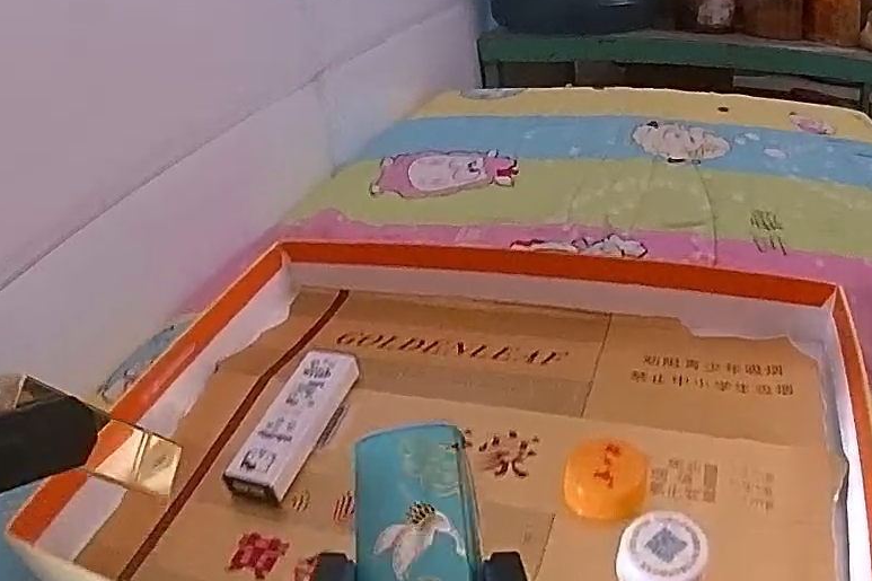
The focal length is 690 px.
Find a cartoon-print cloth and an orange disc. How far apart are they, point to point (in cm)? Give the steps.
Cartoon-print cloth: pixel (827, 184), depth ≈ 44.8 cm
Orange disc: pixel (608, 474), depth ≈ 23.6 cm
Difference in the image plane ≈ 30.9 cm
Depth difference = 44.8 - 23.6 = 21.2 cm
Distance = sqrt(difference in the image plane^2 + depth difference^2) = sqrt(30.9^2 + 21.2^2) = 37.5 cm
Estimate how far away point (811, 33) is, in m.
0.830
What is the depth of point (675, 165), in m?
0.495
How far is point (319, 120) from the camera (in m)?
0.569
